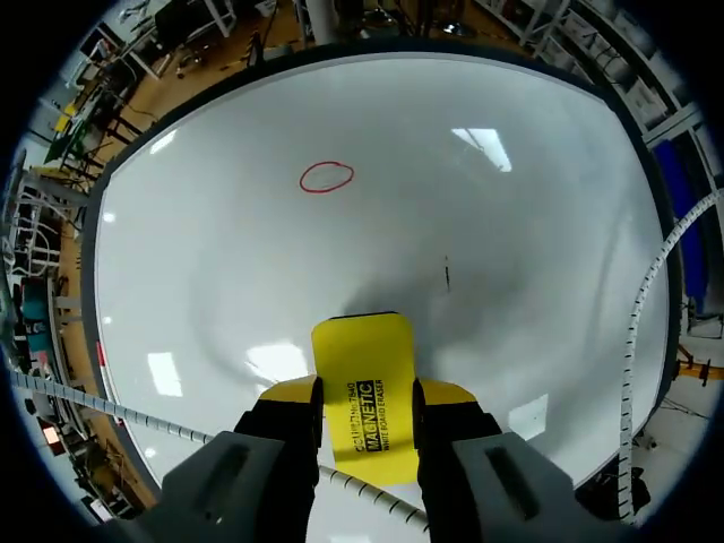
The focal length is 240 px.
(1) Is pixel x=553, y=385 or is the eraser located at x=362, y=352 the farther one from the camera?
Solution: Pixel x=553, y=385
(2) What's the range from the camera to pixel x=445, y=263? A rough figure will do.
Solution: Roughly 156 millimeters
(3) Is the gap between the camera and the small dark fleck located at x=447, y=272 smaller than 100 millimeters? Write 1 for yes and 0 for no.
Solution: 0
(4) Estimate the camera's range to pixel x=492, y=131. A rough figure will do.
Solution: Roughly 161 millimeters
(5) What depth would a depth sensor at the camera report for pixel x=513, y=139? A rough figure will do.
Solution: Roughly 160 millimeters
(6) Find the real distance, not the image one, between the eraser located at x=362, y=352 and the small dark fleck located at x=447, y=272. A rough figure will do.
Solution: Roughly 86 millimeters
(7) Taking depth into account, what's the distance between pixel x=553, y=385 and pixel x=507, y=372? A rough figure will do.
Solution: Roughly 60 millimeters
